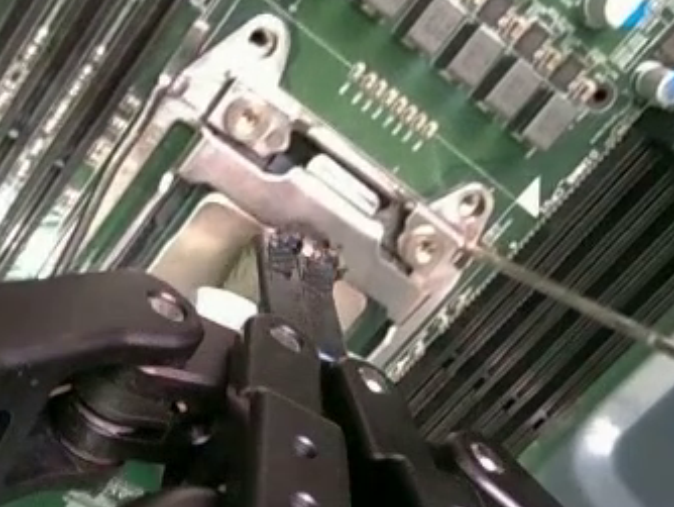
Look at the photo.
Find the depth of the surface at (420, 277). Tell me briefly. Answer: I'd say 17.4 cm.
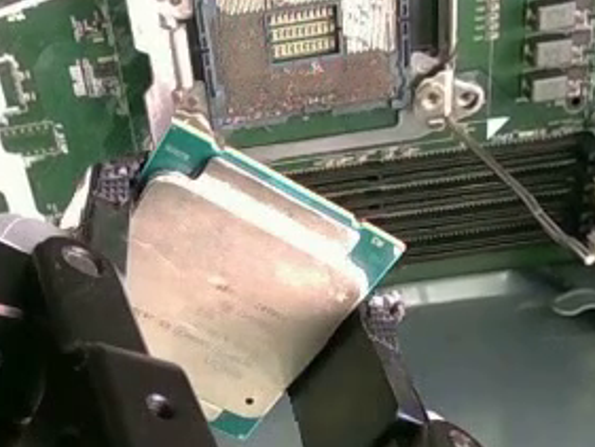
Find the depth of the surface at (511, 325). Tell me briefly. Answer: I'd say 28.0 cm.
